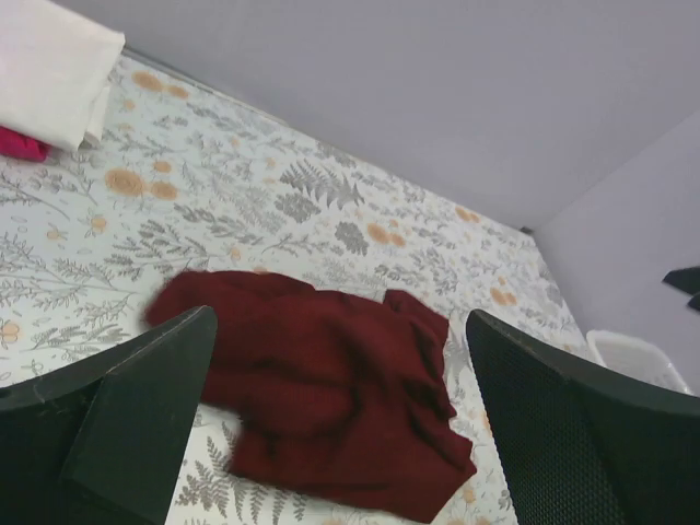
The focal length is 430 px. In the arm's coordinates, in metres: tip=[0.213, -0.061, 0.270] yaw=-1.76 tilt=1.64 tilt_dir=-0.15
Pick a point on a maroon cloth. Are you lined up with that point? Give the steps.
Maroon cloth: at (329, 376)
Where the gripper would land, going straight down: (144, 499)
Gap right in the image ~ 0.118 m
Gap up in the image ~ 0.111 m
Image right, in the arm's axes = (cos(yaw), sin(yaw)) = (cos(-1.76), sin(-1.76)) = (-0.188, -0.982)
Image up, in the arm's axes = (-sin(yaw), cos(yaw)) = (0.982, -0.188)
Move = gap right * image right + gap up * image up = 0.118 * (-0.188, -0.982) + 0.111 * (0.982, -0.188) = (0.087, -0.137) m
Goal = tip + move = (0.213, -0.061) + (0.087, -0.137) = (0.300, -0.198) m
Length of the move = sqrt(0.087**2 + (-0.137)**2) = 0.162 m
Lined up (within 0.02 m)? 0.162 >= 0.02, so no
